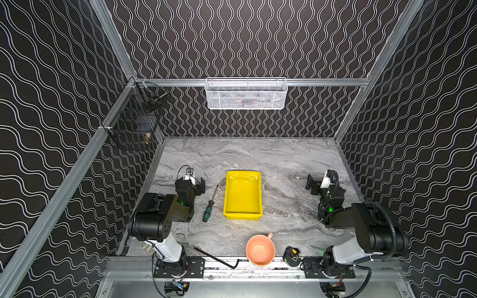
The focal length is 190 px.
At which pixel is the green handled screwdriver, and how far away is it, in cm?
(207, 212), 88.4 cm
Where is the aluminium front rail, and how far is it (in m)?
(382, 270), 0.768 m
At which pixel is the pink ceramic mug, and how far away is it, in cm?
(260, 248), 80.0 cm
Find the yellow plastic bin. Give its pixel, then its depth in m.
(243, 189), 0.990 m
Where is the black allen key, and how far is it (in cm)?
(233, 267), 76.2 cm
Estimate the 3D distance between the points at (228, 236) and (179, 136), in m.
0.754
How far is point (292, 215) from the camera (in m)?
0.900
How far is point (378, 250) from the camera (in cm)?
46.0
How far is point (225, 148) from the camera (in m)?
1.176
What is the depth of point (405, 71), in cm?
76.6
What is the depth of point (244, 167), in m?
1.083
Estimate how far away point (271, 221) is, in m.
0.887
